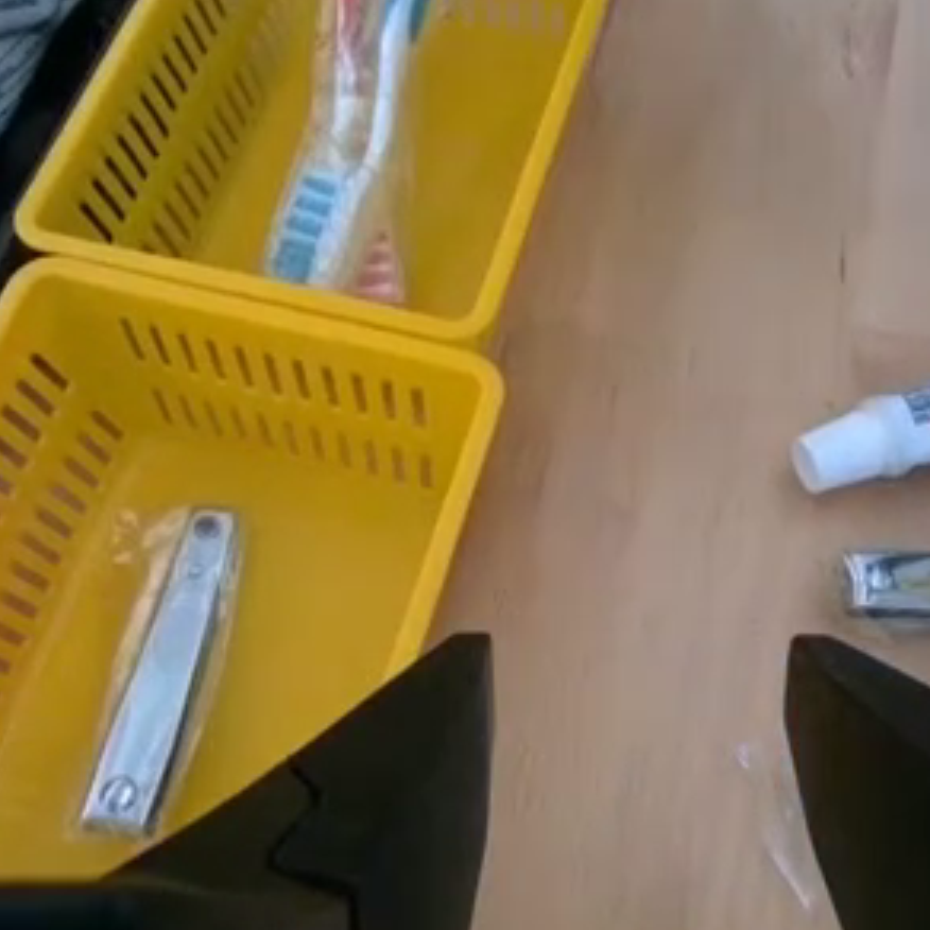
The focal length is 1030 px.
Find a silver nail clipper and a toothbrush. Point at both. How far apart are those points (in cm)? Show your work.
Silver nail clipper: pixel (186, 625), depth ≈ 24.3 cm
Toothbrush: pixel (323, 227), depth ≈ 25.4 cm
Gap across the image ≈ 10.2 cm
Depth gap = 25.4 - 24.3 = 1.1 cm
Total distance = sqrt(gap across the image^2 + depth gap^2) = sqrt(10.2^2 + 1.1^2) = 10.3 cm
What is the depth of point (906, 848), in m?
0.078
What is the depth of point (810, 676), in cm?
9.8
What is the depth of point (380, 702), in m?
0.089
